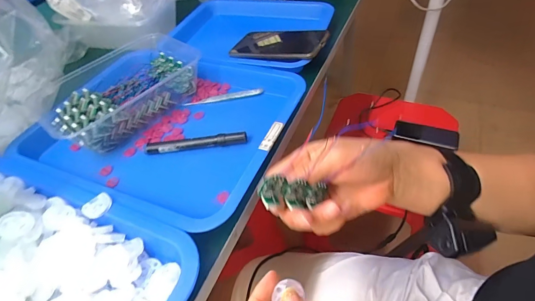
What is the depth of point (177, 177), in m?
0.409
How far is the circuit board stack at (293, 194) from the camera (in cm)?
26.1
